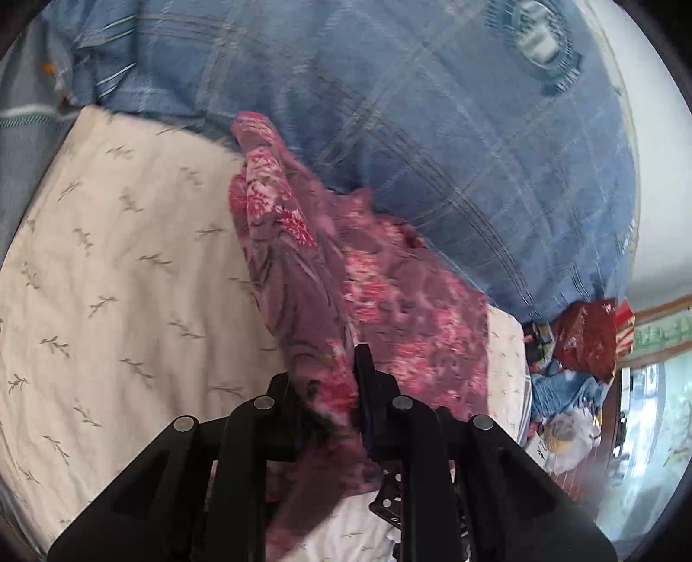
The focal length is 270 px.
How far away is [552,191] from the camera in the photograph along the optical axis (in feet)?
0.909

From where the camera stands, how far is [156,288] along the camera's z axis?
15.4 centimetres

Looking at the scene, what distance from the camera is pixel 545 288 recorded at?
444 millimetres

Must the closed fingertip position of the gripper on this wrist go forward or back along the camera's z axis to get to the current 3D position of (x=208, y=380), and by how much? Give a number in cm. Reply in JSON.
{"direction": "forward", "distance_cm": 3.2}

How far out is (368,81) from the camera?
188 mm

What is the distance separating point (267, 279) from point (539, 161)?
1.211 feet

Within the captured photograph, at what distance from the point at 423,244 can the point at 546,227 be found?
0.242 meters

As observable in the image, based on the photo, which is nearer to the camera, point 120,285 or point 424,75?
point 120,285

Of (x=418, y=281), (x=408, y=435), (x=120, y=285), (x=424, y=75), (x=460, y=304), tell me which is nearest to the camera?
(x=408, y=435)

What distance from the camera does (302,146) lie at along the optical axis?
0.801 feet

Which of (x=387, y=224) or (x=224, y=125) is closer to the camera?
(x=224, y=125)

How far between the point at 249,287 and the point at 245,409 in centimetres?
13.9

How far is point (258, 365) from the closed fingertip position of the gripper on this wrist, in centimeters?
8.5

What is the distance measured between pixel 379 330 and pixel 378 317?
12mm

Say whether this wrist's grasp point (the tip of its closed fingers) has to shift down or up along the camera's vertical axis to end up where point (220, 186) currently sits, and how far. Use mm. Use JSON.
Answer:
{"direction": "up", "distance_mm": 116}

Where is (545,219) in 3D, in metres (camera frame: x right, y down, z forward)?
(0.334, -0.102, 0.317)

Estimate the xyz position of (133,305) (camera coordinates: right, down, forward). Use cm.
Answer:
(-13.6, 1.5, 14.1)

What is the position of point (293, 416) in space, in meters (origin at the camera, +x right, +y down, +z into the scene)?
(-0.013, 0.041, 0.074)

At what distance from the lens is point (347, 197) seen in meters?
0.267

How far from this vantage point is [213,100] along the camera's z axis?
0.620 ft

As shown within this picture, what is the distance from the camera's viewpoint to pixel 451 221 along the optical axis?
0.327m

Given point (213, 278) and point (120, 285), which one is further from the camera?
point (213, 278)

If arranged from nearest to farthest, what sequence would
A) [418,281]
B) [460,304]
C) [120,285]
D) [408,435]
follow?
[408,435] → [120,285] → [418,281] → [460,304]

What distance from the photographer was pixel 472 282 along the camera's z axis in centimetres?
43.8

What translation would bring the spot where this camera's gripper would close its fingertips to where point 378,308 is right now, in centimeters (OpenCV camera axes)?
(4.0, -1.2, 11.1)

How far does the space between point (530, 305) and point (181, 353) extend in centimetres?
64.9

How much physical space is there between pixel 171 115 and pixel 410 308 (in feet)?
1.018
